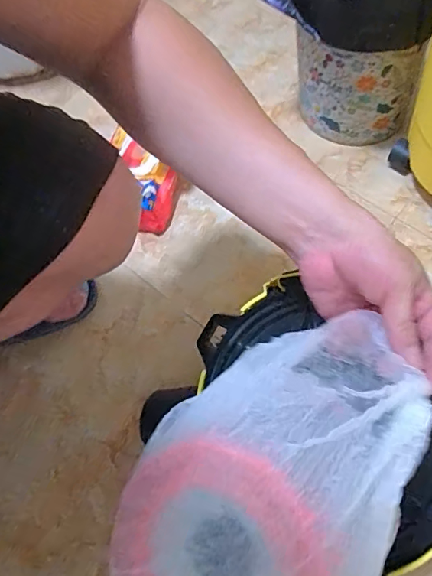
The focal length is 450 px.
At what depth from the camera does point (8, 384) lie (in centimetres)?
61.5

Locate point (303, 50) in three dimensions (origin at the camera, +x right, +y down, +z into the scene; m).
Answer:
(0.130, -0.347, 0.595)

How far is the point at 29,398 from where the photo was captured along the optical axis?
1.982 ft

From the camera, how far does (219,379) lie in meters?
0.313

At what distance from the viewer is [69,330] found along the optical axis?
63.5cm

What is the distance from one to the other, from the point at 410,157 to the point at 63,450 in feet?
1.931

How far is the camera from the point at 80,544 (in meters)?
0.527

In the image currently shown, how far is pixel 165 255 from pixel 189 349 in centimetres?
14.3

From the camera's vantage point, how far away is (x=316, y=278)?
1.023 ft

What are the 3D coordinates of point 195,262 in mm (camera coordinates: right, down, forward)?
(-16, -45, 653)

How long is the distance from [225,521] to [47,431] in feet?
1.268

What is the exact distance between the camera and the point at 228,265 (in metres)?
0.637

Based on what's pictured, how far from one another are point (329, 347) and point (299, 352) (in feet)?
0.066

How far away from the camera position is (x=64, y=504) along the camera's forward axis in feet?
1.801

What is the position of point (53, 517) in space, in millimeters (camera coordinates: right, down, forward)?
(-147, 222, 545)

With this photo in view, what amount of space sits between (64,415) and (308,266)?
0.389m

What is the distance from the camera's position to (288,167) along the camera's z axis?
313 mm
